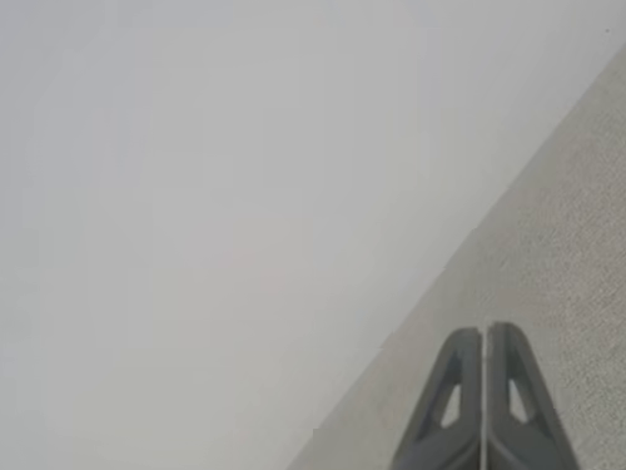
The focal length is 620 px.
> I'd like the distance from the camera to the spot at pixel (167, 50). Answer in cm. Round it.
around 57 centimeters
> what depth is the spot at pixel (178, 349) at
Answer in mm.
around 697 millimeters
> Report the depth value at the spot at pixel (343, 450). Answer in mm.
around 462 millimeters
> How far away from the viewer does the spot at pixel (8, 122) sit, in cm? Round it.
around 59 centimeters
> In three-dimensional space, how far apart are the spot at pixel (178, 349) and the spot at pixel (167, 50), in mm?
around 304 millimeters
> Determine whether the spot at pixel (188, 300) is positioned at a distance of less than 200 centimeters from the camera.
yes
